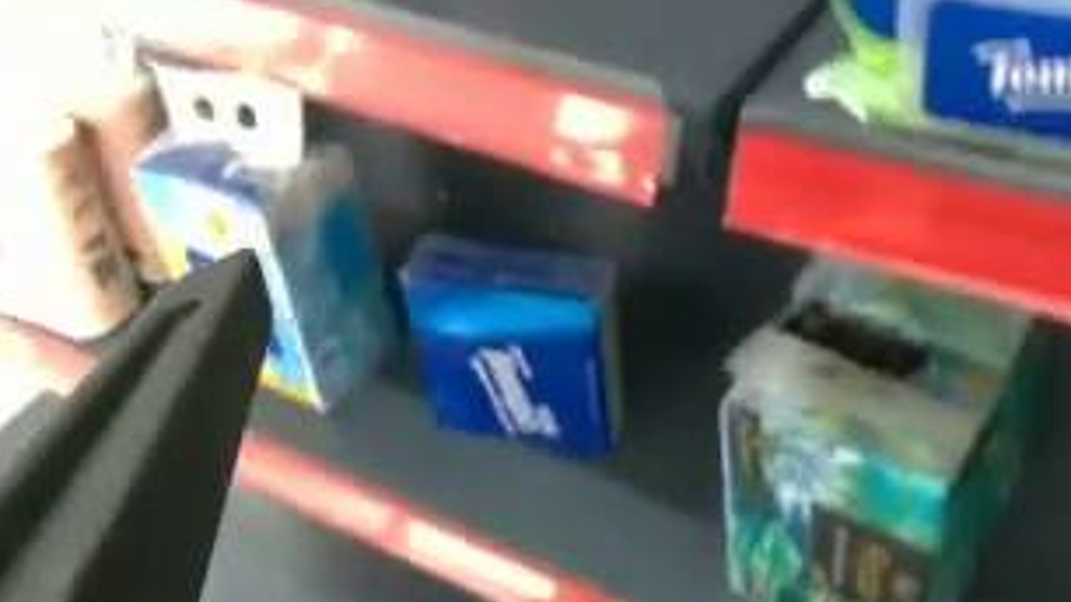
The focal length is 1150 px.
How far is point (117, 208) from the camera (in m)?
0.923
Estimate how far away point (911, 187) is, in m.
0.411
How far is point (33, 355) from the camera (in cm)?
96.6
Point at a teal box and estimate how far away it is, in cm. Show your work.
Location: (225, 204)
Endpoints: (232, 144), (313, 405)
Size in the image = sqrt((313 - 232)^2 + (405 - 144)^2) = 273 px
True size: about 18.9 cm
Depth = focal length * true size / size in the image = 1150 * 18.9 / 273 = 79.6 cm
